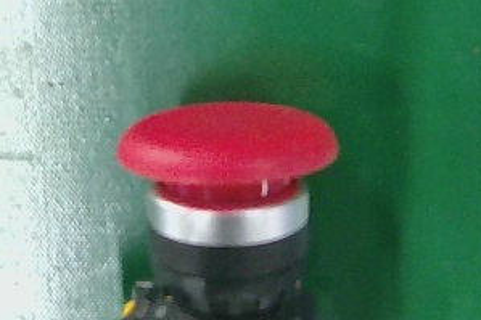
Q: Estimate the physical length of the red button from the picture. (in centimeters) Answer in JSON.
A: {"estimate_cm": 4.0}
Q: Where along the depth axis is the red button, counting from the camera? (in centimeters) Answer in JSON.
A: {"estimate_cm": 12.9}
